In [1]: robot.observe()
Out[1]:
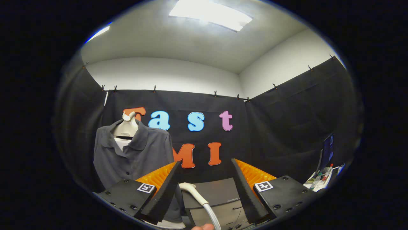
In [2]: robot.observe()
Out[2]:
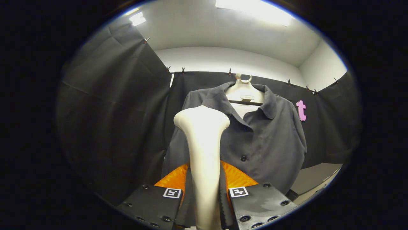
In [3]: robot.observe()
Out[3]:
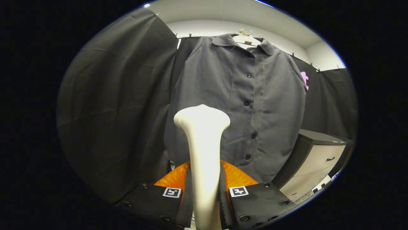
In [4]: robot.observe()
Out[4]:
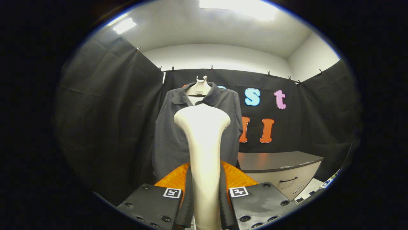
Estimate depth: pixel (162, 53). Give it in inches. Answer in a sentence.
In this image, the depth of pixel (162, 53) is roughly 82.5 inches.
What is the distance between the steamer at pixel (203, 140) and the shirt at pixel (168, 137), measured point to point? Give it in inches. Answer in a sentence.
distance from the steamer at pixel (203, 140) to the shirt at pixel (168, 137) is roughly 17.0 inches
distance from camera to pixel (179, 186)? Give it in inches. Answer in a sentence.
The distance from the camera to pixel (179, 186) comes out to 3.1 inches.
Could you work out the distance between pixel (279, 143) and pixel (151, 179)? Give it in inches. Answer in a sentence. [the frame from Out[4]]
Going straight from pixel (279, 143) to pixel (151, 179) covers 69.7 inches.
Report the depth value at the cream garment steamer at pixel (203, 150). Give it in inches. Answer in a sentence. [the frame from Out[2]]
From where the picture was taken, the cream garment steamer at pixel (203, 150) is about 4.6 inches away.
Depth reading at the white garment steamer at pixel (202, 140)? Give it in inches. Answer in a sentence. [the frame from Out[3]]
From the lens, the white garment steamer at pixel (202, 140) is about 4.8 inches away.
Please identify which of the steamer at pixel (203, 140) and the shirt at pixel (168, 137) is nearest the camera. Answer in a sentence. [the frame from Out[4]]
Of the steamer at pixel (203, 140) and the shirt at pixel (168, 137), nearest the camera position is the steamer.
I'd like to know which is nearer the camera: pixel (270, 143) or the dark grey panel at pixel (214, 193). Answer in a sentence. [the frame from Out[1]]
Of pixel (270, 143) and the dark grey panel at pixel (214, 193), the shallower in depth is the dark grey panel at pixel (214, 193).
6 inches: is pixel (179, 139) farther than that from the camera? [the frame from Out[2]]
yep
